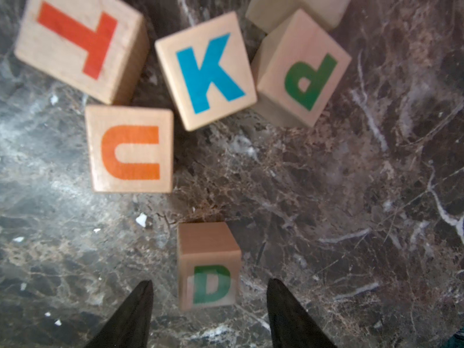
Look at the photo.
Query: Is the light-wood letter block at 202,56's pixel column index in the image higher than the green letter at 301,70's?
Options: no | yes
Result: no
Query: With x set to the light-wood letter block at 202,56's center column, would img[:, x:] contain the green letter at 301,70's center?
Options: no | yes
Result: yes
